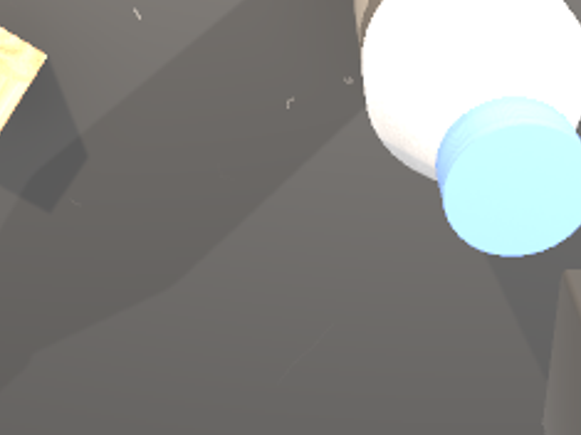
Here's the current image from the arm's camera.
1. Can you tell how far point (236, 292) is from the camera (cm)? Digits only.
40.8
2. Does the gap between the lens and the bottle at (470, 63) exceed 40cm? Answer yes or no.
no
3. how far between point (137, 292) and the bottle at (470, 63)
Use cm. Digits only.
24.5
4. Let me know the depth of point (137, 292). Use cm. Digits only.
40.9
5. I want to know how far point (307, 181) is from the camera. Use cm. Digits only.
37.8
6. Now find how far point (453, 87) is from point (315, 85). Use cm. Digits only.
16.2
